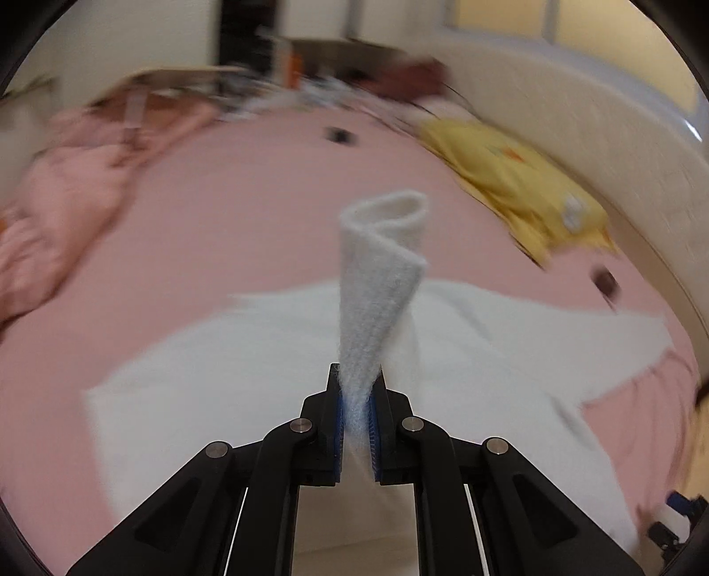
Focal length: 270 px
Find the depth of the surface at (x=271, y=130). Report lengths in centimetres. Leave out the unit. 75.6
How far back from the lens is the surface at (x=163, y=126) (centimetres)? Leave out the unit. 59.0
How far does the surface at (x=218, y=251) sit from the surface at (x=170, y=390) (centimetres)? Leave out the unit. 20.8
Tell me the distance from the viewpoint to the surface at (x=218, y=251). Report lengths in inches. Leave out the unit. 13.6
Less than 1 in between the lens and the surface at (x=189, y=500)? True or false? false
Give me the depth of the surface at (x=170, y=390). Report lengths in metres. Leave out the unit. 0.205
